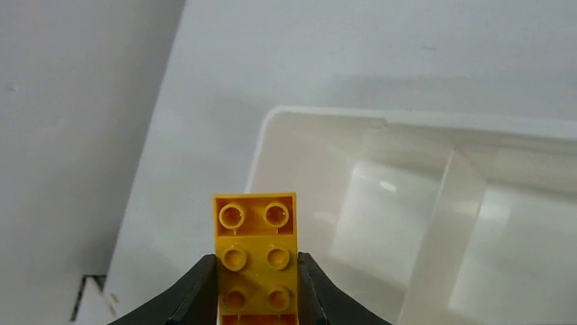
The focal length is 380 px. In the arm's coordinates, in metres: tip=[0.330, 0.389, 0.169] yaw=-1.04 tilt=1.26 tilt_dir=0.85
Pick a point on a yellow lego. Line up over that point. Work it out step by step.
Yellow lego: at (257, 232)
Going straight down, the gripper lands at: (258, 262)
Error right in the image ≈ 0.006 m
Error up in the image ≈ 0.010 m
Image right, in the arm's axes = (cos(yaw), sin(yaw)) = (cos(-1.04), sin(-1.04)) = (0.506, -0.862)
Image up, in the arm's axes = (-sin(yaw), cos(yaw)) = (0.862, 0.506)
Move = error right × image right + error up × image up = 0.006 × (0.506, -0.862) + 0.010 × (0.862, 0.506) = (0.012, 0.000) m
Goal = tip + move = (0.330, 0.389) + (0.012, 0.000) = (0.342, 0.389) m
Length of the move = √(0.012² + 0.000²) = 0.012 m
Lined up already (within 0.02 m)? 0.012 < 0.02, so yes
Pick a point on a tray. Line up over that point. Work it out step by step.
Tray: at (414, 134)
Going straight down, the gripper lands at: (258, 262)
Error right in the image ≈ 0.041 m
Error up in the image ≈ 0.062 m
Image right, in the arm's axes = (cos(yaw), sin(yaw)) = (cos(-1.04), sin(-1.04)) = (0.506, -0.862)
Image up, in the arm's axes = (-sin(yaw), cos(yaw)) = (0.862, 0.506)
Move = error right × image right + error up × image up = 0.041 × (0.506, -0.862) + 0.062 × (0.862, 0.506) = (0.074, -0.004) m
Goal = tip + move = (0.330, 0.389) + (0.074, -0.004) = (0.404, 0.385) m
Length of the move = √(0.074² + (-0.004)²) = 0.074 m
Lined up already (within 0.02 m)? 0.074 ≥ 0.02, so no
